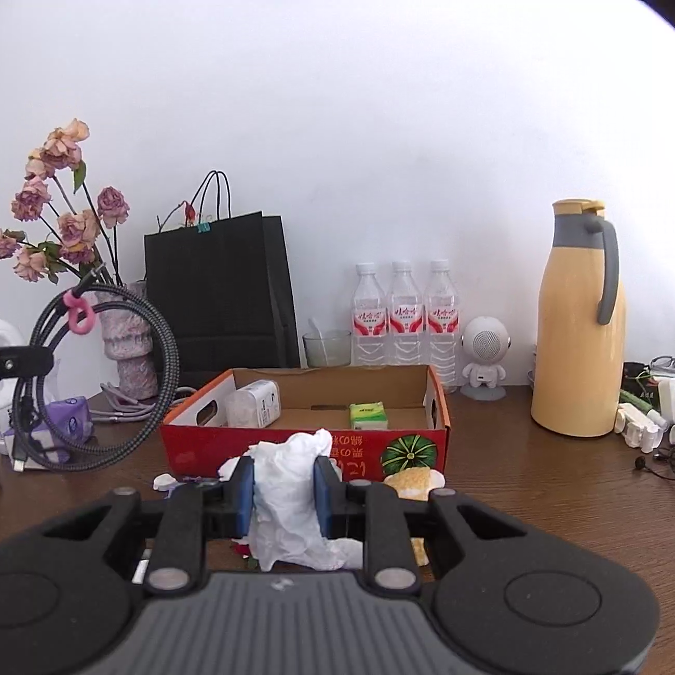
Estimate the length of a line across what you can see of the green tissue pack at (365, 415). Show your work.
Real size ≈ 5.4 cm
Opposite edges: (349, 415), (387, 415)
Size in the image = 387 - 349 = 38 px
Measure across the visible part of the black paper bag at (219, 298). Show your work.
Real size ≈ 25.9 cm
Opposite edges: (206, 223), (232, 368)
Size in the image = √((232 - 206)² + (368 - 223)²) = 147 px
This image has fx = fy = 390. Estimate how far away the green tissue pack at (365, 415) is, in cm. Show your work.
Distance = focal length × real size / size in the image = 390 × 5.4 / 38 = 55.4 cm
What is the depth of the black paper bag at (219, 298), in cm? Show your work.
Distance = focal length × real size / size in the image = 390 × 25.9 / 147 = 68.7 cm
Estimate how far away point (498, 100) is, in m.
0.484
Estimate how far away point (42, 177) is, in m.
0.543
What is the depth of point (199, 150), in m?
0.684
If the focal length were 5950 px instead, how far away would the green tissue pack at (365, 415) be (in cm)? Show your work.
Distance = focal length × real size / size in the image = 5950 × 5.4 / 38 = 845.5 cm
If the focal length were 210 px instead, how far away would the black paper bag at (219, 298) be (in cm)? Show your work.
Distance = focal length × real size / size in the image = 210 × 25.9 / 147 = 37.0 cm
